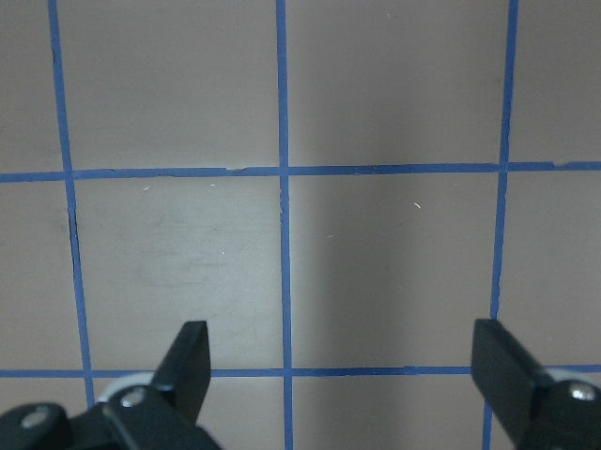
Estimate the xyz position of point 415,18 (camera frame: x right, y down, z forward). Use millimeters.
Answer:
(110, -212, 452)

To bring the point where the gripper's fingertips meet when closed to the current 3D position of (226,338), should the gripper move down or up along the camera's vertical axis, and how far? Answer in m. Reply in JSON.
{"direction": "down", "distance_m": 0.095}

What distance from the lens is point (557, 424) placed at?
0.086 metres

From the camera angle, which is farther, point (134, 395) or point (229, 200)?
point (229, 200)

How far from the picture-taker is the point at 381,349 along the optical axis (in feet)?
1.670

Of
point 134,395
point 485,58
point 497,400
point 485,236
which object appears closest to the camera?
point 134,395

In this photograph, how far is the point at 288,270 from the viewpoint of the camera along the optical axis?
0.496 meters

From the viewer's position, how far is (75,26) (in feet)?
1.504

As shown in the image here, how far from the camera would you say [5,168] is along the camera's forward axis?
1.585 ft

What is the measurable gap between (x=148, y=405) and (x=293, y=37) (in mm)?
430

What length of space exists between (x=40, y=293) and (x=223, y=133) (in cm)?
28.3

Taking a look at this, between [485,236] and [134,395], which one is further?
[485,236]

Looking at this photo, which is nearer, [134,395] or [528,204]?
[134,395]

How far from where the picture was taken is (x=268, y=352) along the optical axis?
512mm

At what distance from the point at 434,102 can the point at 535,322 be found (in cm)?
27.5

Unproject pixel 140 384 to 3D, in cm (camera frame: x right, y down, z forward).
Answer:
(-4.1, 3.9, 10.7)

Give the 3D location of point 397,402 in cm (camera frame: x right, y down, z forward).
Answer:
(10.6, 21.2, 51.9)

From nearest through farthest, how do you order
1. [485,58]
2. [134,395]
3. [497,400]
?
[134,395]
[497,400]
[485,58]

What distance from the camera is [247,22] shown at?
0.455 metres

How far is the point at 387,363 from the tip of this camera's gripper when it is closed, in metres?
0.382

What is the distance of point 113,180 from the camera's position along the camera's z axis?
483 millimetres

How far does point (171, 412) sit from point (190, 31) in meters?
0.446

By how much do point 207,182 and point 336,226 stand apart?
0.151 meters

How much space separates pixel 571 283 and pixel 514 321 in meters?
0.076

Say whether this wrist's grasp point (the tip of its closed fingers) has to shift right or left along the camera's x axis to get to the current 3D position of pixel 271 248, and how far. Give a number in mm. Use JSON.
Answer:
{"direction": "left", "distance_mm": 53}

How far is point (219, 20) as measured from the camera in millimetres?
456

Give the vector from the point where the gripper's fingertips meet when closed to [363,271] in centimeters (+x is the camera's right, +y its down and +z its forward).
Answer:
(5.1, 1.5, 33.6)
